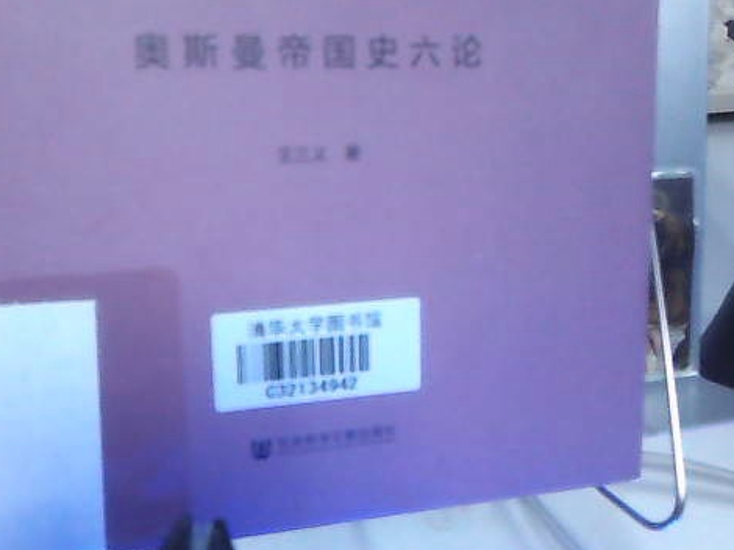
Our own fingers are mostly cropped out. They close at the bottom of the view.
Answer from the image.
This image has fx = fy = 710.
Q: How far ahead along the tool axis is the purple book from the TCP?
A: About 2.0 inches.
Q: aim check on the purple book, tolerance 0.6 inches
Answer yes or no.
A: No.
